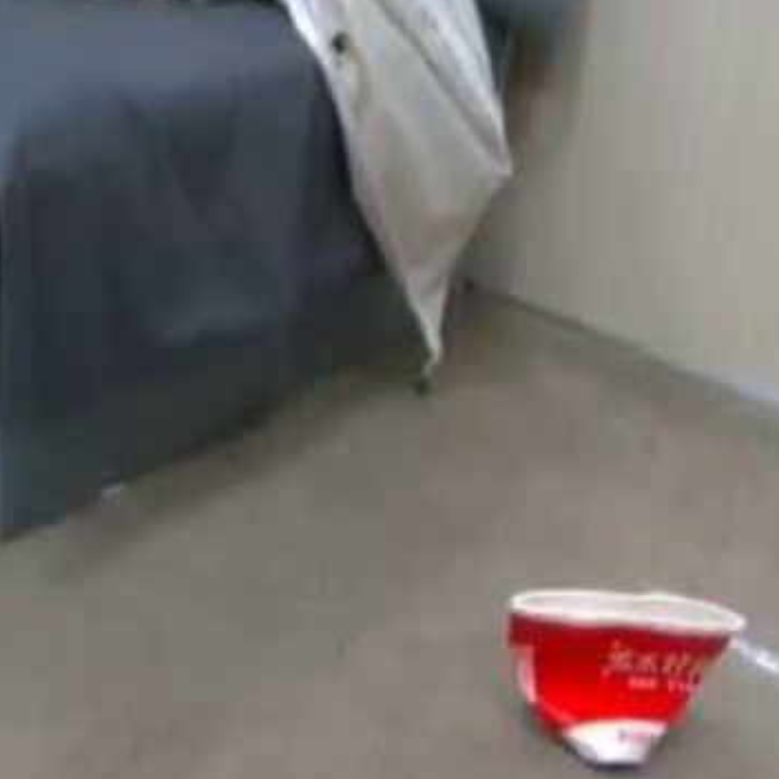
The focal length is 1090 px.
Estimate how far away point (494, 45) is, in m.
1.20
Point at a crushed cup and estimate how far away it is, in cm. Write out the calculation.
Position in the image: (620, 673)
Endpoints: (516, 678), (704, 678)
Size in pixels = 704 − 516 = 188 px
Physical size ≈ 12.7 cm
Depth = focal length × physical size / size in pixels = 1090 × 12.7 / 188 = 73.6 cm
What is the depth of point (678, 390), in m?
1.22
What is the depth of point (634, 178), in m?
1.24
